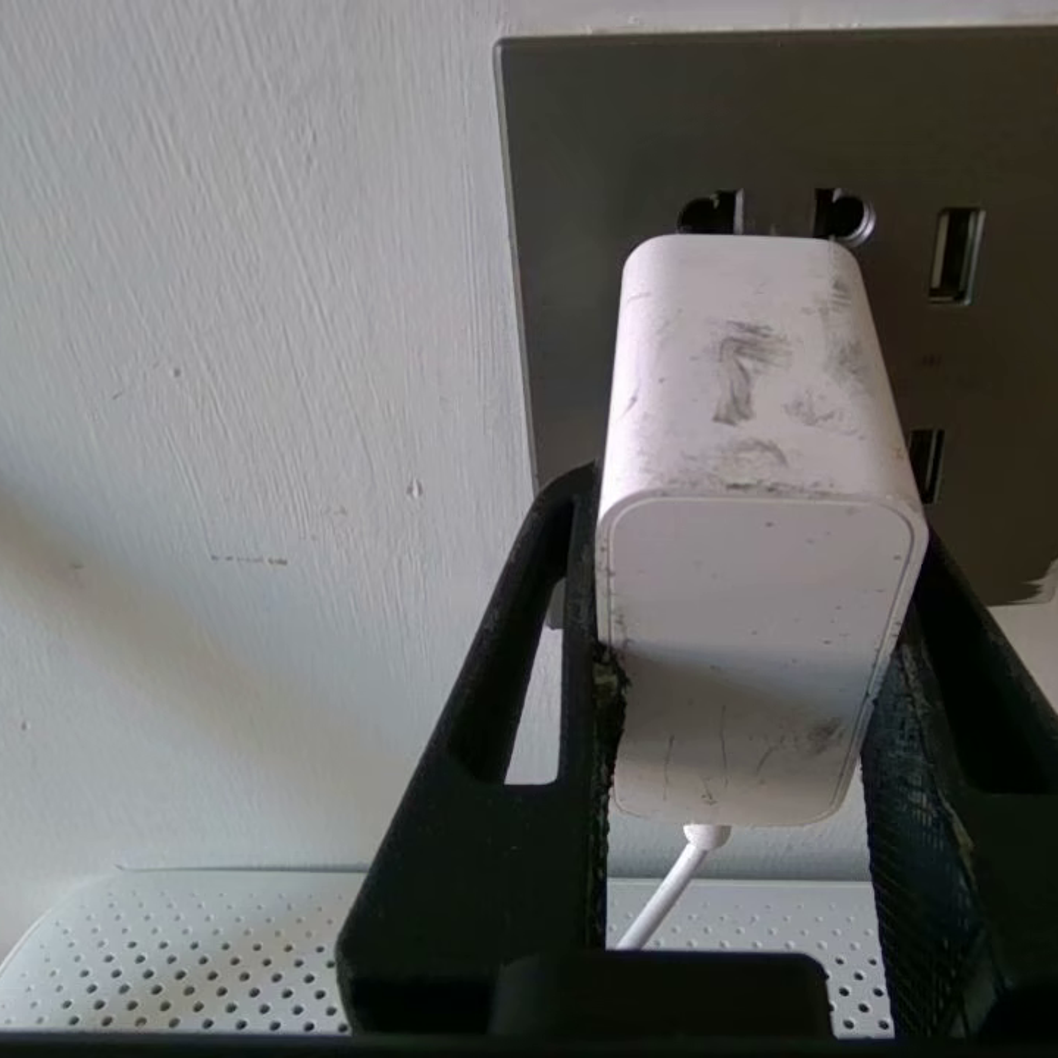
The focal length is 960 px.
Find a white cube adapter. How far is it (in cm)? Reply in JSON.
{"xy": [757, 516], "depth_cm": 8.7}
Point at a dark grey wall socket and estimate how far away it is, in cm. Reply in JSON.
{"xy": [844, 131], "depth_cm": 12.0}
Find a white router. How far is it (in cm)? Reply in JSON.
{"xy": [185, 941], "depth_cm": 18.8}
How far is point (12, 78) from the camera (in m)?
0.123
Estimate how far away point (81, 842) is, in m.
0.195
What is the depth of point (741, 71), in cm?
11.7
